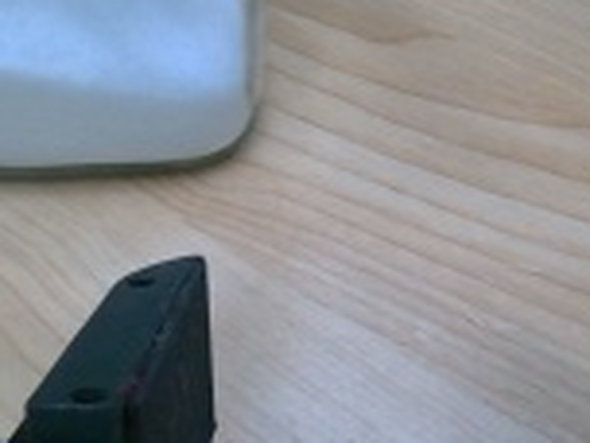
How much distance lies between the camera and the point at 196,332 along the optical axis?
0.322 ft

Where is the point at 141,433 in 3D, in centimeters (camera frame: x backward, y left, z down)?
(-7.4, 1.3, 1.9)

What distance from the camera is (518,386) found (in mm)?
138

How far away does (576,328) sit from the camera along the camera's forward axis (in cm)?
14.6

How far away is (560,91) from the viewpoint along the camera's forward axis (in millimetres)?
193

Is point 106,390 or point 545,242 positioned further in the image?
point 545,242

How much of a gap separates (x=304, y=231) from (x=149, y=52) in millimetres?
43

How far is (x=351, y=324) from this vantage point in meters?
0.147

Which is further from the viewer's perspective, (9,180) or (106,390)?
(9,180)

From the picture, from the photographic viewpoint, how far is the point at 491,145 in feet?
0.591

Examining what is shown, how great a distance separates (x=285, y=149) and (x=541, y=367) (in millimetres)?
71

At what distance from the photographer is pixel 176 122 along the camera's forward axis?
0.163 m

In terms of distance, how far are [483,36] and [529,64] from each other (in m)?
0.014

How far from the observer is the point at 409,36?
207 millimetres

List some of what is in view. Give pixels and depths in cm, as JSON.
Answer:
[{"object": "jar", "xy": [48, 9], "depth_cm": 15.1}]

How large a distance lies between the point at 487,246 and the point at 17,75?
91 mm

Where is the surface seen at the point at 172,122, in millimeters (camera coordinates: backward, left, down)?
(-163, 23, -18)

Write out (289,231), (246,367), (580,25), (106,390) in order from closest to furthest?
(106,390) < (246,367) < (289,231) < (580,25)
